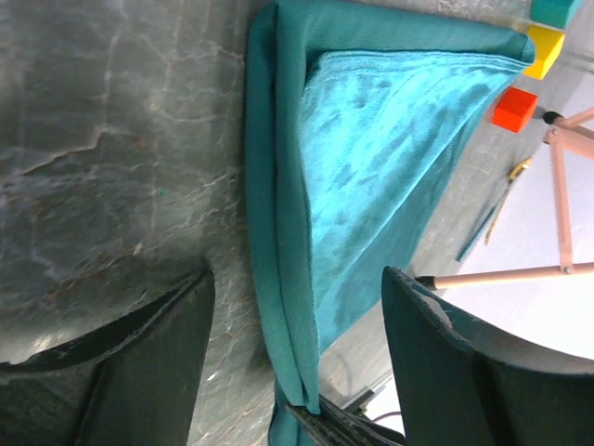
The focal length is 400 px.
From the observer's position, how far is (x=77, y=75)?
0.081 m

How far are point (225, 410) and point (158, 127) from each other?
0.188m

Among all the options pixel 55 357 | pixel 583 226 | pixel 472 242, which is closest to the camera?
pixel 55 357

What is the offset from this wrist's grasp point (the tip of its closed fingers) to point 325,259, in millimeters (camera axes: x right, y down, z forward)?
(16, 1, 72)

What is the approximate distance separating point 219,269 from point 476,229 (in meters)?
0.628

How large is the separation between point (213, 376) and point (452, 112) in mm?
201

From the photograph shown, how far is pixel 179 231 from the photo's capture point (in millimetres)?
127

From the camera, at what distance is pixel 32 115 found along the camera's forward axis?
0.256 ft

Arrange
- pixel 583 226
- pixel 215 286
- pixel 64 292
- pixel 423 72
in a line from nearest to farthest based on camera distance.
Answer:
pixel 64 292
pixel 215 286
pixel 423 72
pixel 583 226

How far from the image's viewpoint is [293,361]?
0.568 ft

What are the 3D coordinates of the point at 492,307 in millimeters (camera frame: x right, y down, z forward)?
(400, 172, 813)

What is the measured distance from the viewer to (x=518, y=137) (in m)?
0.522

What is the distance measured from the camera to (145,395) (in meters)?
0.083

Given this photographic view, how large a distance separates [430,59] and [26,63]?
0.524 ft

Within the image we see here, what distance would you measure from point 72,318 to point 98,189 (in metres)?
0.041

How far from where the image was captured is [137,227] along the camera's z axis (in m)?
0.113

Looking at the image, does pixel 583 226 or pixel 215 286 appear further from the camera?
pixel 583 226

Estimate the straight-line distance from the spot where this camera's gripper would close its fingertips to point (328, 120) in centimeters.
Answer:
5.9

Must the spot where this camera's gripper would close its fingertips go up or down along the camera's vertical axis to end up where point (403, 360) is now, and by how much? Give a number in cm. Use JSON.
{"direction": "down", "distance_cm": 2.0}

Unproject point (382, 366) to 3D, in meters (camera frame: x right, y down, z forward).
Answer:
(0.144, 0.240, 0.667)

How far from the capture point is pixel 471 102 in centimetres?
25.0

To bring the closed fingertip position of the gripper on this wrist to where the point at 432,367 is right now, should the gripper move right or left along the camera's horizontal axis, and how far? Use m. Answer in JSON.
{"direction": "right", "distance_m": 0.032}

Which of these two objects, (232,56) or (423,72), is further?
(423,72)

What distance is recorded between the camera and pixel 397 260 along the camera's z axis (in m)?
0.346

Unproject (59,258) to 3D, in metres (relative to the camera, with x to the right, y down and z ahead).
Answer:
(-0.059, 0.009, 0.099)

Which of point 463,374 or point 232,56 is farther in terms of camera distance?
point 232,56

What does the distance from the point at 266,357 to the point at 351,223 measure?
9.7cm
